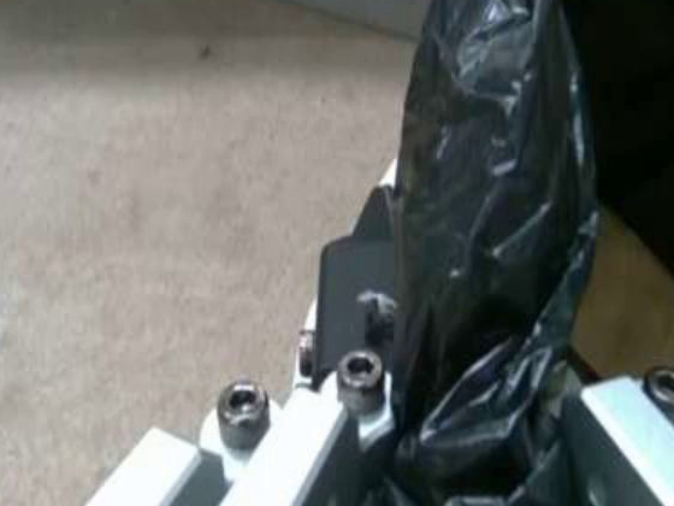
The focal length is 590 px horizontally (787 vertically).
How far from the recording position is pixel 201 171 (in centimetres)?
63.1

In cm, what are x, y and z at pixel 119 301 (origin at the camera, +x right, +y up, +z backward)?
(-20.0, -3.4, -53.7)

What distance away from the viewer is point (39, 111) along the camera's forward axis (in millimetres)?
707

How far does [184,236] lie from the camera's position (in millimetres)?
580

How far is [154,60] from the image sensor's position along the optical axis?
75.3 cm

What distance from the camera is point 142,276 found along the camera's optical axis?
1.812 ft

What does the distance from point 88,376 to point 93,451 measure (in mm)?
58

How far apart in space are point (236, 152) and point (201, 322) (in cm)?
18.0

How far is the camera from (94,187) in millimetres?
625

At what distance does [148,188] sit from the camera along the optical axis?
0.62 meters

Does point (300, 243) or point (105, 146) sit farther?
point (105, 146)

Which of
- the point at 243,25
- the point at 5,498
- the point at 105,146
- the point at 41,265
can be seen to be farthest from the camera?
the point at 243,25

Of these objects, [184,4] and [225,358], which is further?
[184,4]

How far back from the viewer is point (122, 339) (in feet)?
1.69

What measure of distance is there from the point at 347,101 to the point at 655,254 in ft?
1.56

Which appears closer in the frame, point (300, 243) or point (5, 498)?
point (5, 498)

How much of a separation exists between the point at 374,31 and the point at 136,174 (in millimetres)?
330

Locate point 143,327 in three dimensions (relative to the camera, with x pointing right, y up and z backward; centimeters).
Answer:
(-17.2, -5.0, -52.0)

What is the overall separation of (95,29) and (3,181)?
0.24m

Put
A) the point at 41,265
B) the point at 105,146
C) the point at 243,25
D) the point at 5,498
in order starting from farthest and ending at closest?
the point at 243,25
the point at 105,146
the point at 41,265
the point at 5,498

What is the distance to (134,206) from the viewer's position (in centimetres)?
60.5

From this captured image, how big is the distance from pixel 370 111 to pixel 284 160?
0.363 feet

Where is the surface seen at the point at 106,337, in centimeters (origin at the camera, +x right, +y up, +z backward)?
(-20.4, -5.6, -51.5)
